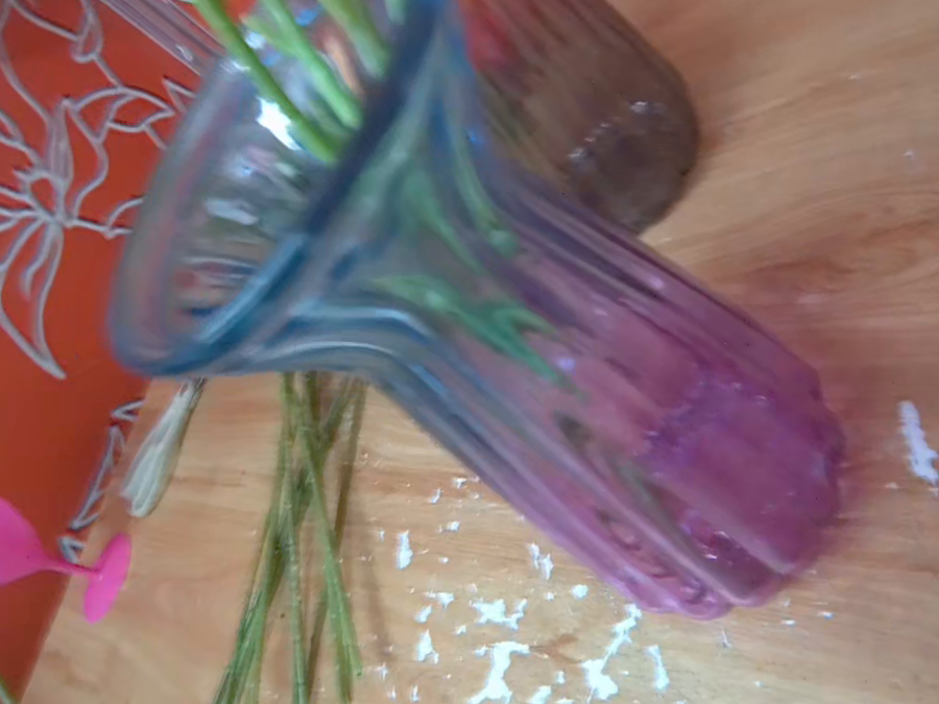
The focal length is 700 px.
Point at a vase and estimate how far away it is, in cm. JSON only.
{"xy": [401, 264], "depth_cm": 12.3}
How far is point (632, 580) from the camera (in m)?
0.233
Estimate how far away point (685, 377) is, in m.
0.189
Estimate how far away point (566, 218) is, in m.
0.171
